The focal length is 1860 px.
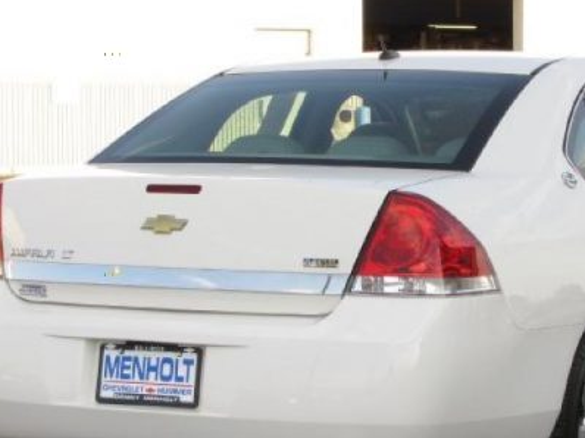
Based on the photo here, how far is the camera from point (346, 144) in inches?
243

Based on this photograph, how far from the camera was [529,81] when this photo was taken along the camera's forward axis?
20.7 ft

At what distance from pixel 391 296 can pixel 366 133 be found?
1.09m

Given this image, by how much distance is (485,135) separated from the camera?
593cm

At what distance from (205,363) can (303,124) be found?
52.5 inches

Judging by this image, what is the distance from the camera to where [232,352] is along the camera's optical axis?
5.31 metres

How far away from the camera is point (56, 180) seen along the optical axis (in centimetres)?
578

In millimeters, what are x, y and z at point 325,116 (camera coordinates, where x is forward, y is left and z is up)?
(6426, -114, 353)

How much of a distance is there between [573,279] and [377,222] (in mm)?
794

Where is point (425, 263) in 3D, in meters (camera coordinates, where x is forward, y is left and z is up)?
(5.26, -0.38, -0.13)

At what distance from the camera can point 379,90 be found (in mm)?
6489

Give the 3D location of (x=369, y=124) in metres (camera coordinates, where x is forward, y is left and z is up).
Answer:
(6.27, -0.26, 0.32)

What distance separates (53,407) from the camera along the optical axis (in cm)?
551

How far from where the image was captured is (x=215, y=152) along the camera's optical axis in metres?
6.29

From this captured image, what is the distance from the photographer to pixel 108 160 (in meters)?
6.36
